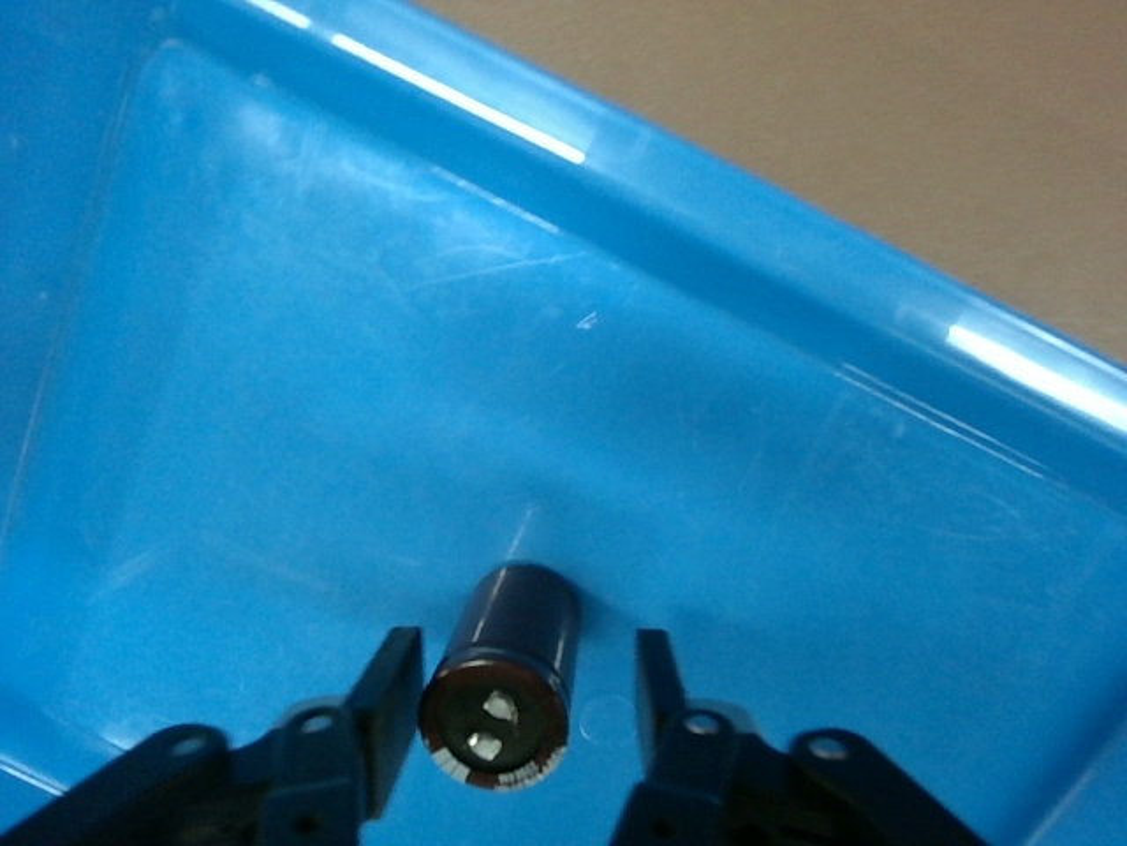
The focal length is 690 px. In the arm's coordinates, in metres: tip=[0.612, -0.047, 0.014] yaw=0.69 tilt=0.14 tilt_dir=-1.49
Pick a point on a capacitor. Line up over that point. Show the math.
Capacitor: at (509, 653)
Spot straight below the gripper: (526, 688)
Gap right in the picture ~ 0.001 m
Gap up in the picture ~ 0.024 m
Picture right, in the arm's axes = (cos(yaw), sin(yaw)) = (cos(0.69), sin(0.69)) = (0.771, 0.637)
Picture up, in the arm's axes = (-sin(yaw), cos(yaw)) = (-0.637, 0.771)
Move = gap right * picture right + gap up * picture up = 0.001 * (0.771, 0.637) + 0.024 * (-0.637, 0.771) = (-0.015, 0.019) m
Goal = tip + move = (0.612, -0.047) + (-0.015, 0.019) = (0.597, -0.028) m
Distance to move = sqrt((-0.015)**2 + 0.019**2) = 0.024 m
Lined up to begin with (within 0.02 m)? 0.024 >= 0.02, so no
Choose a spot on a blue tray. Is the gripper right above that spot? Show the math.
Blue tray: at (265, 353)
Spot straight below the gripper: (526, 688)
Gap right in the picture ~ -0.065 m
Gap up in the picture ~ 0.080 m
Picture right, in the arm's axes = (cos(yaw), sin(yaw)) = (cos(0.69), sin(0.69)) = (0.771, 0.637)
Picture up, in the arm's axes = (-sin(yaw), cos(yaw)) = (-0.637, 0.771)
Move = gap right * picture right + gap up * picture up = -0.065 * (0.771, 0.637) + 0.080 * (-0.637, 0.771) = (-0.101, 0.020) m
Goal = tip + move = (0.612, -0.047) + (-0.101, 0.020) = (0.511, -0.027) m
Distance to move = sqrt((-0.101)**2 + 0.020**2) = 0.103 m
Lined up (within 0.02 m)? 0.103 >= 0.02, so no
